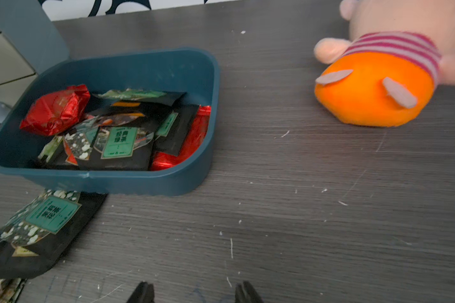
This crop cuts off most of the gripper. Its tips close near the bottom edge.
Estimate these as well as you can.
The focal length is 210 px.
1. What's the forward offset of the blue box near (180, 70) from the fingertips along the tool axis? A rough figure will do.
0.23 m
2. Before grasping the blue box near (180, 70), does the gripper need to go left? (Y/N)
Y
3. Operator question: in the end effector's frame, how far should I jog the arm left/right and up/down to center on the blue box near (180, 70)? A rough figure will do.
0.03 m left and 0.07 m up
